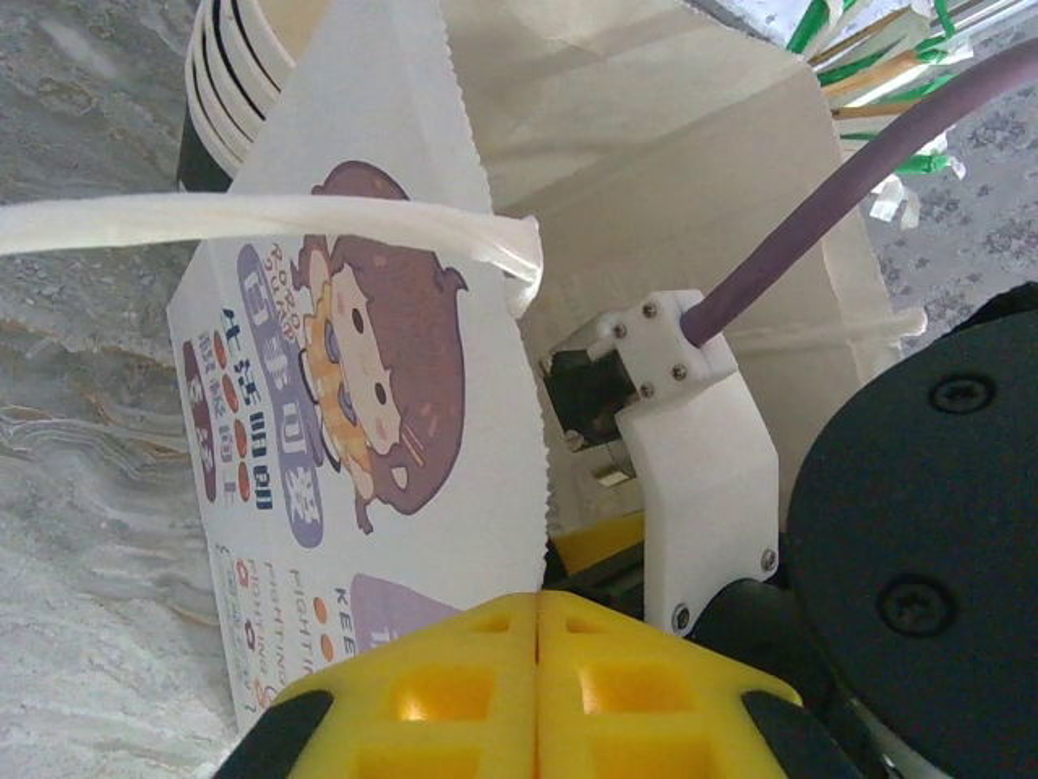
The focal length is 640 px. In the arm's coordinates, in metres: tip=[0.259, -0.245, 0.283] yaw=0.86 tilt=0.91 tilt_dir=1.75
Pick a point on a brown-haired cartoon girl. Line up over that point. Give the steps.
Brown-haired cartoon girl: at (380, 361)
Going straight down, the gripper lands at: (179, 560)
Gap right in the picture ≈ -0.006 m (as if seen from straight overhead; perspective puts the point's pixel right of the landing spot)
Gap up in the picture ≈ 0.049 m
Picture right, in the arm's axes = (cos(yaw), sin(yaw)) = (cos(0.86), sin(0.86)) = (0.652, 0.758)
Picture up, in the arm's axes = (-sin(yaw), cos(yaw)) = (-0.758, 0.652)
Move = gap right · picture right + gap up · picture up = -0.006 · (0.652, 0.758) + 0.049 · (-0.758, 0.652) = (-0.041, 0.027) m
New position = tip + move = (0.259, -0.245) + (-0.041, 0.027) = (0.218, -0.218) m
Length of the move = √((-0.041)² + 0.027²) = 0.049 m
Already lined up (within 0.02 m)? 0.049 ≥ 0.02, so no
